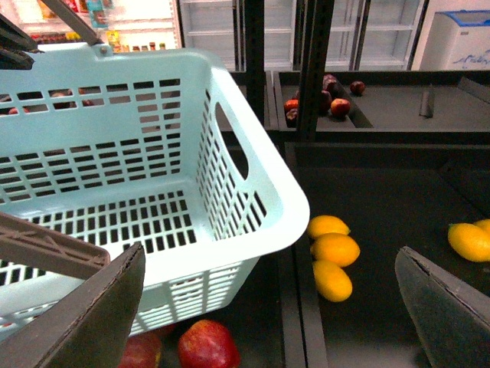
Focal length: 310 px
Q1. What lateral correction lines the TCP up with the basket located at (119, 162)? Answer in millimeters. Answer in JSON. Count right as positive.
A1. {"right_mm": -181}

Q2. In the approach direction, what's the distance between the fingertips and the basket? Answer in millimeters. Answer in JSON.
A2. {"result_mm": 301}

